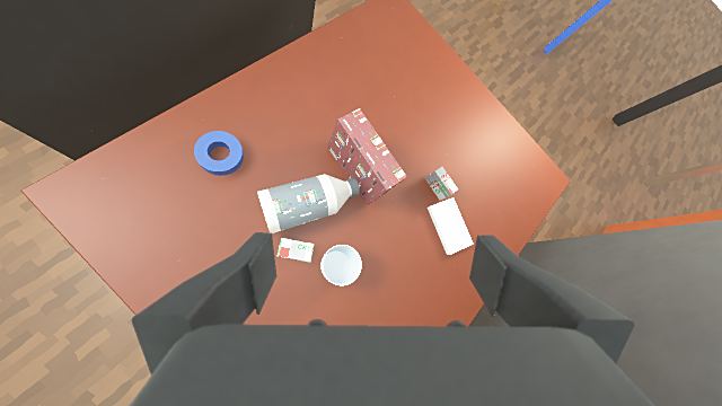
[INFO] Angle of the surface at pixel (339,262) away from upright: 90 deg
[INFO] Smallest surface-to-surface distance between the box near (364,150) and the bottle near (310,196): 0.3 in
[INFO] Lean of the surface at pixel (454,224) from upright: 89 deg
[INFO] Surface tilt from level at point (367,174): 89 deg
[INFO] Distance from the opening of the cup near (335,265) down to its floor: 1.9 in
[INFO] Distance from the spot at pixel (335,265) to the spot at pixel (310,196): 4.9 in
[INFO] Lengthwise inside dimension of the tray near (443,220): 3.6 in
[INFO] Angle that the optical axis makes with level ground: 69 deg
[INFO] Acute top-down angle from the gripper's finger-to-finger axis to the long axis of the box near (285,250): 9 deg
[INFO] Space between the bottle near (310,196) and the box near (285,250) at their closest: 0.5 in
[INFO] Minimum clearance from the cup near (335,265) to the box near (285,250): 0.6 in
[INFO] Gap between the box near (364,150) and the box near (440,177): 3.6 in
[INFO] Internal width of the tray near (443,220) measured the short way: 2.1 in
